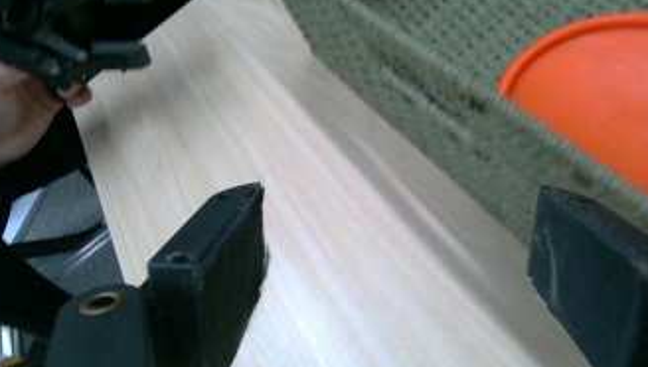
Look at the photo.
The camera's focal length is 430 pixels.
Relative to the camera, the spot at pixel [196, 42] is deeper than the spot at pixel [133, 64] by 133mm.
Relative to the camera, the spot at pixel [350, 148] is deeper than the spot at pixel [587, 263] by 256mm.
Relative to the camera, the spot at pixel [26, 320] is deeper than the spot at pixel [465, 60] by 220mm.
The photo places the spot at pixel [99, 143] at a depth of 483mm.
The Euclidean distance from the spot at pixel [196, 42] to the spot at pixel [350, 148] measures 273mm.
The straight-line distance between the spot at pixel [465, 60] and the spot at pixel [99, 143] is 390mm.
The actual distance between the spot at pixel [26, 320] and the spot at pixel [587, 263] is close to 638mm.
